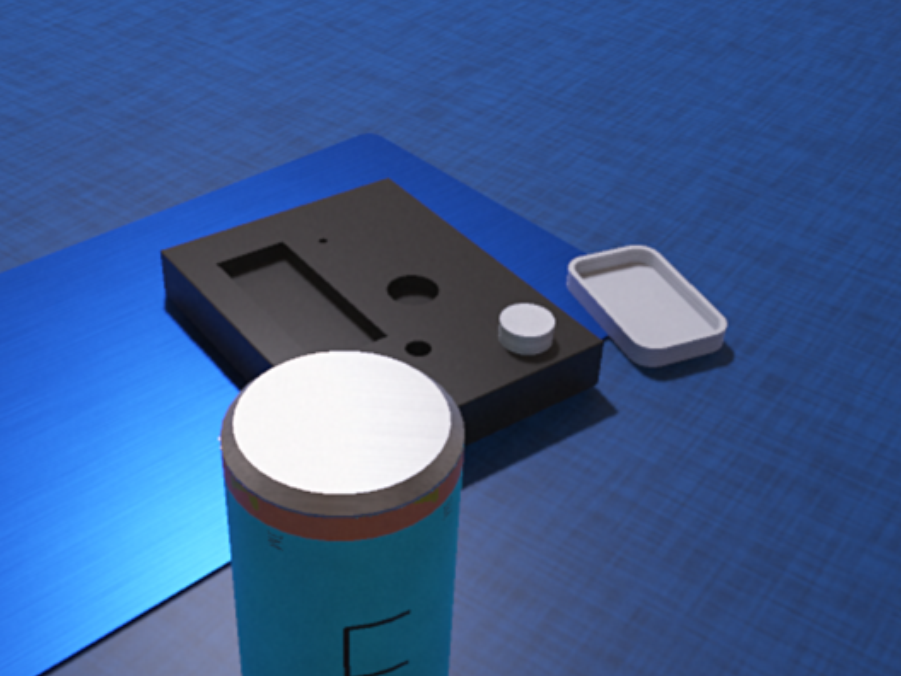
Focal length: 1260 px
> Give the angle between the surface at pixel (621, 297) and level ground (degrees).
0 degrees
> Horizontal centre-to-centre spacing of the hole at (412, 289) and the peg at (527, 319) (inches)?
2.3 inches
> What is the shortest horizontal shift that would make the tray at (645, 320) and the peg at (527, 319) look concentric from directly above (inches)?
3.2 inches
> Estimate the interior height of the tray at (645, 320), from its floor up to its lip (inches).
0.3 inches
